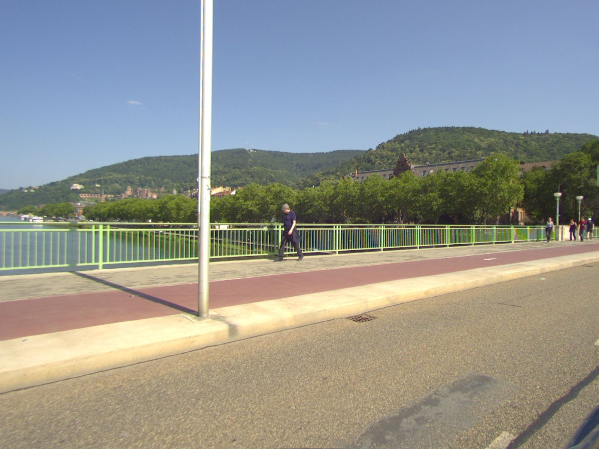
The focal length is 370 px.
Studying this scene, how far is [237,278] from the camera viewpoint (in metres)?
7.75

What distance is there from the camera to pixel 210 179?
16.8ft

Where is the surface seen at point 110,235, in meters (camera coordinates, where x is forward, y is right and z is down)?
(8.72, -4.36, 0.25)

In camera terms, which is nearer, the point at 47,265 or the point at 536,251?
the point at 47,265

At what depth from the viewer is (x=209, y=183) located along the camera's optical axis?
5.08 m

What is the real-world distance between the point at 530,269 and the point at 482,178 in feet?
219

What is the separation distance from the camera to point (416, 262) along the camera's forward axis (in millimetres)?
11116

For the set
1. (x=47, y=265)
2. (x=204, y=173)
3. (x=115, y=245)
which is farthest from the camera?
(x=115, y=245)

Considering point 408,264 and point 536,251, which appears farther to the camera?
point 536,251

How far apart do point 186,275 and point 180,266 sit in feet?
3.91

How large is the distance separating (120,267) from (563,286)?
1055 centimetres

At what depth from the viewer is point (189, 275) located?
809 cm

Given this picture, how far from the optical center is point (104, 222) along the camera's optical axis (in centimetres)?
865

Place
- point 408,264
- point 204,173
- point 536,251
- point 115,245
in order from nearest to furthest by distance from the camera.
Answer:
1. point 204,173
2. point 115,245
3. point 408,264
4. point 536,251

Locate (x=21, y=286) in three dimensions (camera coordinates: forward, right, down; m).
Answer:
(6.59, -4.80, 1.03)

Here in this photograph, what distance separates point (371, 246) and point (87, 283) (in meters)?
9.90

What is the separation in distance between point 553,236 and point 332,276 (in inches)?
1003

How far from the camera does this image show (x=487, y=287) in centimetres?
842

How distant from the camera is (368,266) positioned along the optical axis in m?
10.0

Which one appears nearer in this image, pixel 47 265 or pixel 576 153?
pixel 47 265

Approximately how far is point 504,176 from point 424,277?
235 feet

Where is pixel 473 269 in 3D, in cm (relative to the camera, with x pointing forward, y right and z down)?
(1005, 476, 118)

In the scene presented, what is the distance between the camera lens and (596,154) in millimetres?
73948
